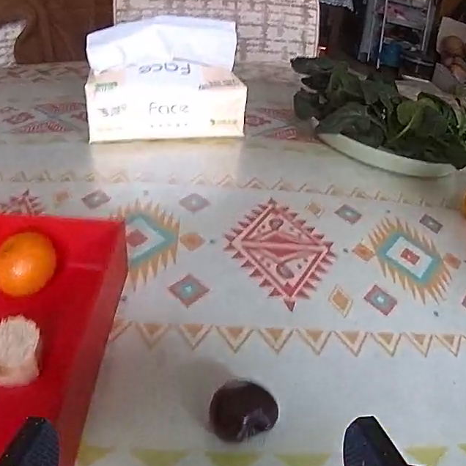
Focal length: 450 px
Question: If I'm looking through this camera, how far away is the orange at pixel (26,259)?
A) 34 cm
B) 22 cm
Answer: B

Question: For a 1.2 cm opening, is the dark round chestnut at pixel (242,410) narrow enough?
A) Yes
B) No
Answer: B

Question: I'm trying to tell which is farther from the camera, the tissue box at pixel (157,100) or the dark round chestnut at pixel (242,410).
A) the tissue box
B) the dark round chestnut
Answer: A

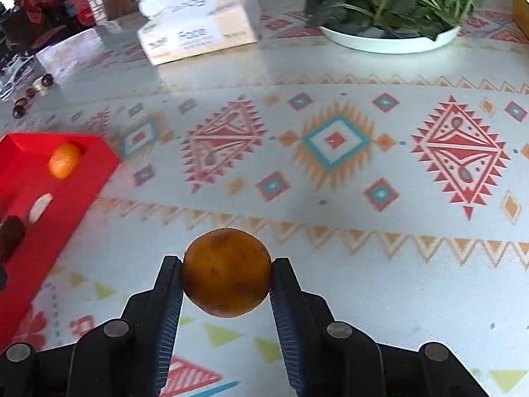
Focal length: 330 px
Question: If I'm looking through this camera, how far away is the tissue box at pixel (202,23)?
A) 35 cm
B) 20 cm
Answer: A

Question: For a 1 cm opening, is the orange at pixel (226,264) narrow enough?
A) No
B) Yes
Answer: A

